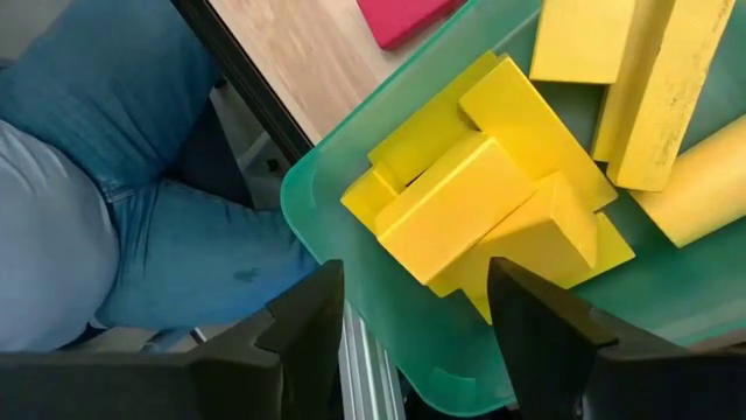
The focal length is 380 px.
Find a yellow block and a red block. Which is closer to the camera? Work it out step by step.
Yellow block: pixel (474, 186), depth ≈ 15.1 cm
Red block: pixel (398, 18), depth ≈ 17.7 cm
Depths: 15.1 < 17.7
Answer: yellow block
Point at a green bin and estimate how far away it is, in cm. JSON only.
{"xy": [659, 289], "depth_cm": 16.0}
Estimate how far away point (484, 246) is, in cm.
15.8
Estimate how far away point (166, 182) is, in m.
0.732
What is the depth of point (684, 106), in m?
0.130
